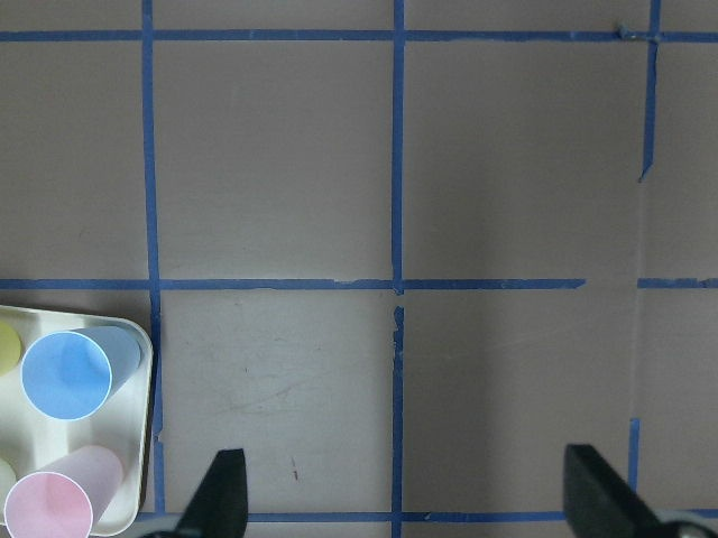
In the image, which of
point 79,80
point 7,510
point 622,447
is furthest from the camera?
point 622,447

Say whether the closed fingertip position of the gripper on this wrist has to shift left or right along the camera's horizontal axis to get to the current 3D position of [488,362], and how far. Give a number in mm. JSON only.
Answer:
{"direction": "right", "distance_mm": 114}

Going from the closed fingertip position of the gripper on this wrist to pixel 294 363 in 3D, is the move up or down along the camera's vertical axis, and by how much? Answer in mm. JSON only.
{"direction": "down", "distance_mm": 35}

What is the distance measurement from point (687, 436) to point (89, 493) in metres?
0.571

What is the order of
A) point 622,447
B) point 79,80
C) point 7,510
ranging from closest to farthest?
point 7,510
point 79,80
point 622,447

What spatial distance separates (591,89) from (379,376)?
13.66 inches

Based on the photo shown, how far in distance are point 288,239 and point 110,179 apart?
0.181 meters

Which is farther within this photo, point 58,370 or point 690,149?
point 690,149

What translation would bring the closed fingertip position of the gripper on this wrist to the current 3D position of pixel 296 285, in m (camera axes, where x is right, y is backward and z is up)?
(-0.077, -0.352, 0.044)

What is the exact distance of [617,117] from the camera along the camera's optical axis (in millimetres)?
502

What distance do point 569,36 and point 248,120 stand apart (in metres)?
0.317

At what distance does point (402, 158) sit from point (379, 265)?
10.6 cm

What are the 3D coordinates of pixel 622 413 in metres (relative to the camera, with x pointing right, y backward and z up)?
(0.262, -0.525, -0.143)

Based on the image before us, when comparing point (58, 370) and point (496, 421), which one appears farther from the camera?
point (496, 421)

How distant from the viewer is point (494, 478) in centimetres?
52.9

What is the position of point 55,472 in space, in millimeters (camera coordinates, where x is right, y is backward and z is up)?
(-262, -442, -172)

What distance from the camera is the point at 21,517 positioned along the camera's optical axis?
17.76 inches

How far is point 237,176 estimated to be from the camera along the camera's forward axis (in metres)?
0.504

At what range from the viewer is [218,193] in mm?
505

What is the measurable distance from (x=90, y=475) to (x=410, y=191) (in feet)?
1.286

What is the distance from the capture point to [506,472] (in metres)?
0.528

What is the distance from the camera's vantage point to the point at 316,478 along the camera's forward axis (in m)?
0.527

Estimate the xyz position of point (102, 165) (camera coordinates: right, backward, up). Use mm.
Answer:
(-250, -502, 102)

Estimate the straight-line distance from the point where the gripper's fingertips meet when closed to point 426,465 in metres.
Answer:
0.396

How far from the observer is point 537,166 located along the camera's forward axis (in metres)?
0.505

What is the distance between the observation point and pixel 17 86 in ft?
1.624

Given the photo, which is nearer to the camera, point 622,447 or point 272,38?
point 272,38
